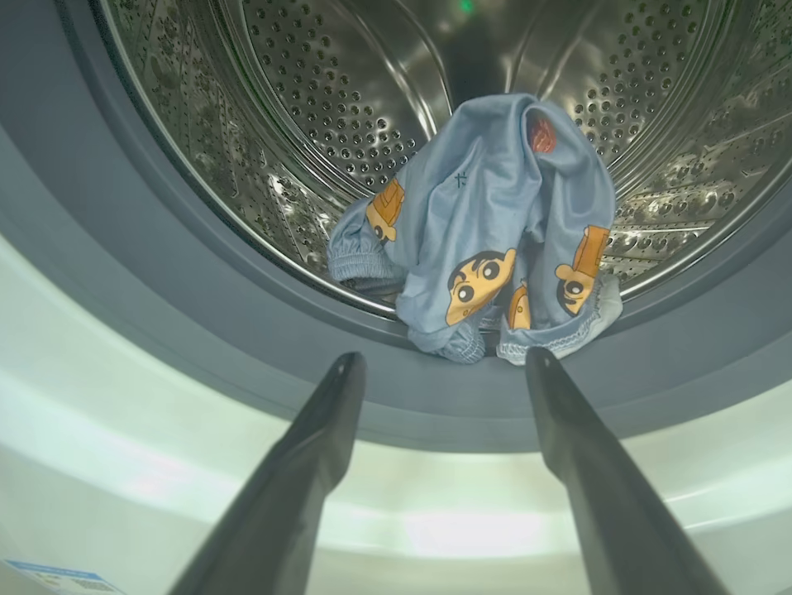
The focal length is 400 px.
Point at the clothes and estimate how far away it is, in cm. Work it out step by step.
Location: (498, 238)
Edge pixels: (407, 334), (598, 156)
Size in the image = √((598 - 407)² + (334 - 156)²) = 261 px
Real size ≈ 11.4 cm
Distance = focal length · real size / size in the image = 400 · 11.4 / 261 = 17.5 cm
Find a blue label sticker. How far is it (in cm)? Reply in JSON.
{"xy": [59, 573], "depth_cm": 22.6}
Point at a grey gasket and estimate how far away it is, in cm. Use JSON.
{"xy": [176, 313], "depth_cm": 12.9}
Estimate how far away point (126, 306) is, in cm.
11.9
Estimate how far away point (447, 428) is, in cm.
17.2
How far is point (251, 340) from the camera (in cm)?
14.9
